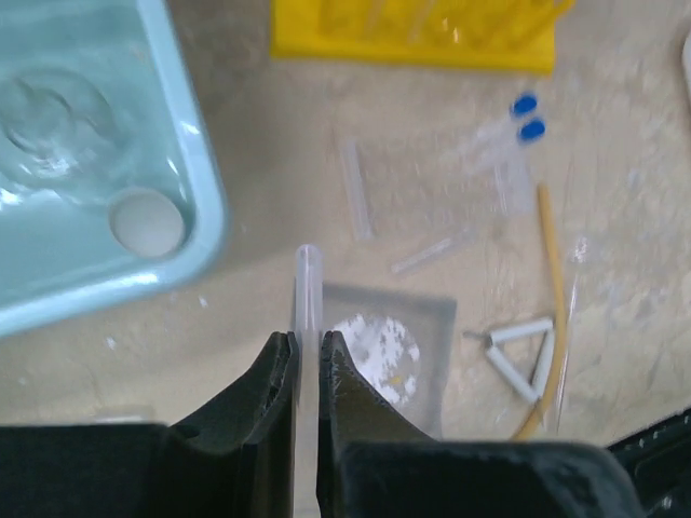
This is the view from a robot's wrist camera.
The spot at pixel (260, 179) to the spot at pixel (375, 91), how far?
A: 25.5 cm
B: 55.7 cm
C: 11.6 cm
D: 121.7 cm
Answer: C
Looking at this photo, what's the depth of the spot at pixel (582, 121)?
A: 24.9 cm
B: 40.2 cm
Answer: B
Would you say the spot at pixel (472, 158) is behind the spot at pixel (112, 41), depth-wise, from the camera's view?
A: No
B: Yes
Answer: B
